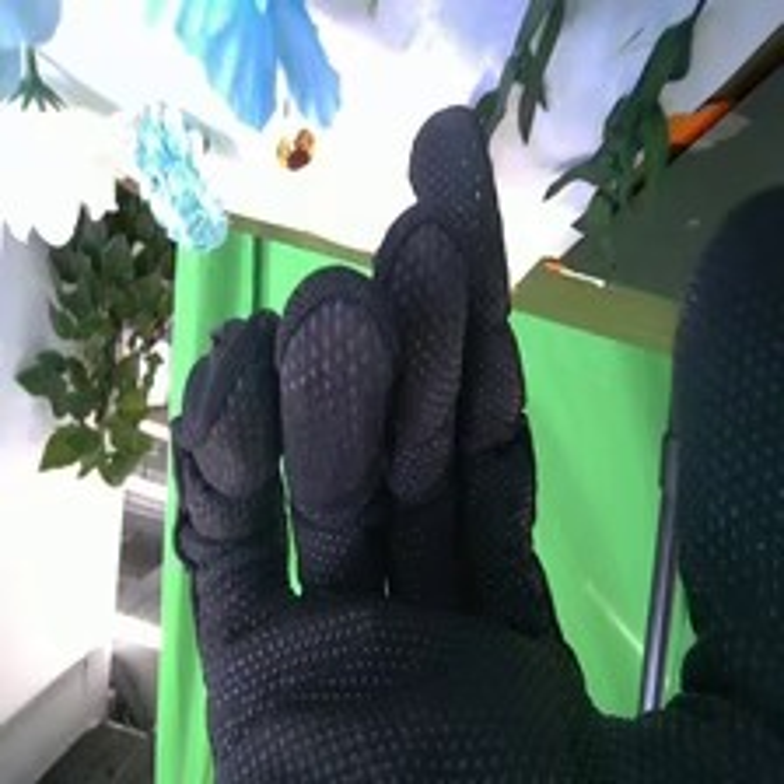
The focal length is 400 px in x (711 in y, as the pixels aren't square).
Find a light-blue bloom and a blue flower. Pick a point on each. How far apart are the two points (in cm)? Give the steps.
Light-blue bloom: pixel (176, 176), depth ~ 17.9 cm
Blue flower: pixel (264, 57), depth ~ 7.4 cm
Gap in the image plane ~ 7.8 cm
Depth gap = 17.9 - 7.4 = 10.5 cm
Straight-line distance = sqrt(gap in the image plane**2 + depth gap**2) = sqrt(7.8**2 + 10.5**2) = 13.1 cm
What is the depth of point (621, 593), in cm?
115.9
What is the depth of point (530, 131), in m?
0.127
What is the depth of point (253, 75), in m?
0.073
